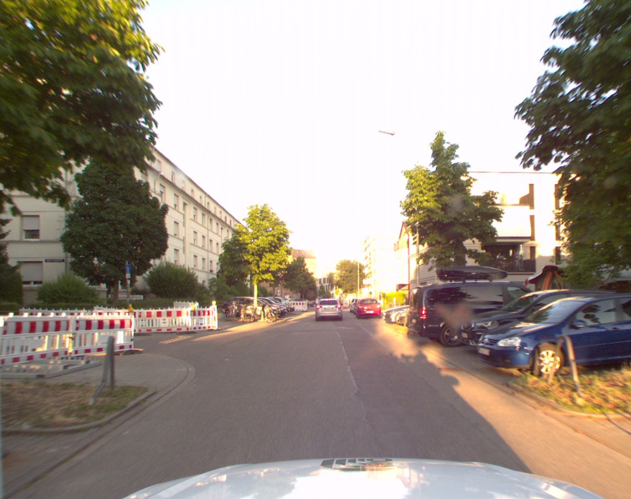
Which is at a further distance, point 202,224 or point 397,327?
point 202,224

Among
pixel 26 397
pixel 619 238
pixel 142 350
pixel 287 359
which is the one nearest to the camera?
pixel 26 397

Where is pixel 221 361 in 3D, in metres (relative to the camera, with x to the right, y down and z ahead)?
(-2.38, 2.83, 11.18)

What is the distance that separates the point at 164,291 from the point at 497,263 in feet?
94.2

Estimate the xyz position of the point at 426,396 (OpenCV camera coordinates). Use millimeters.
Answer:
(1722, 2259, 6489)

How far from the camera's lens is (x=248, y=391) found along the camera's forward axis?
7.23 m

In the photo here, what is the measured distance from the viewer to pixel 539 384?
671cm

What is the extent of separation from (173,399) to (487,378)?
18.4 ft

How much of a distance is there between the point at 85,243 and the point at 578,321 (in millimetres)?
25000

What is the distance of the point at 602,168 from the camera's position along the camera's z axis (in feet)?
21.7

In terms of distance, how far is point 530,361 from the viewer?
7.57 metres

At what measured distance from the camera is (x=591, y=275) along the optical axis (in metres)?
16.4

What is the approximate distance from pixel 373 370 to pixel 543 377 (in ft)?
10.8

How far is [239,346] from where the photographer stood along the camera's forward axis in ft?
47.0

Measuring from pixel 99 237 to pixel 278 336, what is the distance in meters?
13.3

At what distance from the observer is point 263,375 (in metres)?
8.72

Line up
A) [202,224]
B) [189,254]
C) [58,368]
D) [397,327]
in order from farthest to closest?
[202,224] > [189,254] > [397,327] > [58,368]

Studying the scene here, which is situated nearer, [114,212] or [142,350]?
[142,350]

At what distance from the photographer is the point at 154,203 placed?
28.7m

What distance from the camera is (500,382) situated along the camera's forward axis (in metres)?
7.52

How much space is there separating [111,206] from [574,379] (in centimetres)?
2509

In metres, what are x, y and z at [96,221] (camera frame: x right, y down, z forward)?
(-12.27, -1.45, 25.97)

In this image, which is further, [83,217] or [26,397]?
[83,217]
